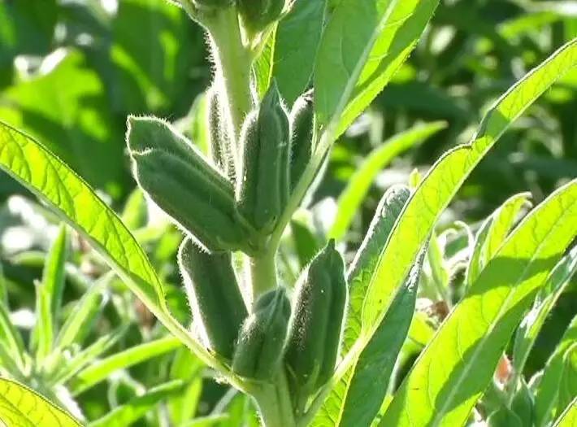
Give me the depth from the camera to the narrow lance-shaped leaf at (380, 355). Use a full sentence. The distance from the camera to the narrow lance-shaped leaf at (380, 355) is 37.9 cm.
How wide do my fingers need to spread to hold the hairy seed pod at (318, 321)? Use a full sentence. The hairy seed pod at (318, 321) is roughly 0.9 cm across.
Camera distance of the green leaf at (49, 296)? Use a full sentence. The range from the camera to the green leaf at (49, 296) is 47.5 cm.
